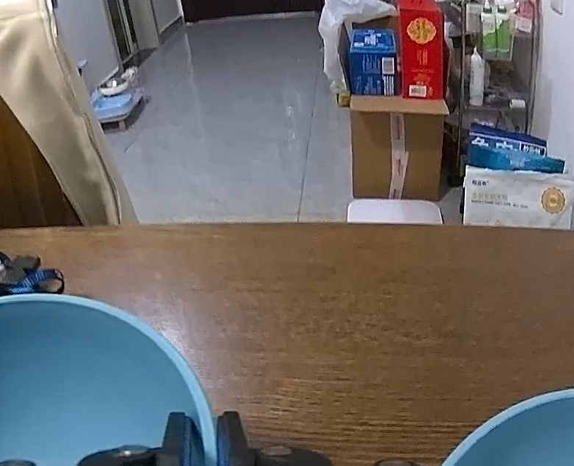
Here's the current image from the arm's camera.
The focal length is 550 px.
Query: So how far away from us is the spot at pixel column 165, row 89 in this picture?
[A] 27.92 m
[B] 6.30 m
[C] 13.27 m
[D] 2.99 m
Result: D
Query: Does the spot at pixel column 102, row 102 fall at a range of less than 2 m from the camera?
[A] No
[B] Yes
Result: A
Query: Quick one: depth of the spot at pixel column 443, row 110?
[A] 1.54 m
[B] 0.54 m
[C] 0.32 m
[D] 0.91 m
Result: A
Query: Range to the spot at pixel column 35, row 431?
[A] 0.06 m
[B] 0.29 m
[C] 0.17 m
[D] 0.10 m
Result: C
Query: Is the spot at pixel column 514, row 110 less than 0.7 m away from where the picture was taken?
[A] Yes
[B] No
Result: B
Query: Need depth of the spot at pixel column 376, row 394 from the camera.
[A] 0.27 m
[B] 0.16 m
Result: A
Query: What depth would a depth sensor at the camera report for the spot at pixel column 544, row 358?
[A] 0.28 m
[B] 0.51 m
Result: A
